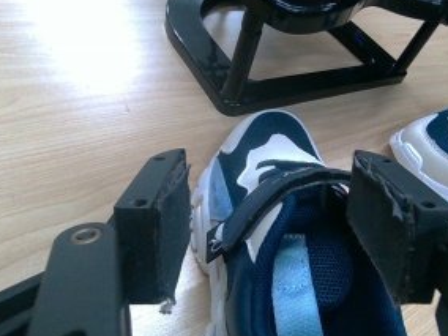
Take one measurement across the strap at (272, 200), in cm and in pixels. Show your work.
True size: about 6.8 cm
Opposite edges: (207, 238), (329, 169)
Size in pixels = sqrt((329 - 207)^2 + (238 - 169)^2) = 140 px
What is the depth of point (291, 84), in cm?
33.8
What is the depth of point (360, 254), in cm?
16.7
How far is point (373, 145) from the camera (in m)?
0.333
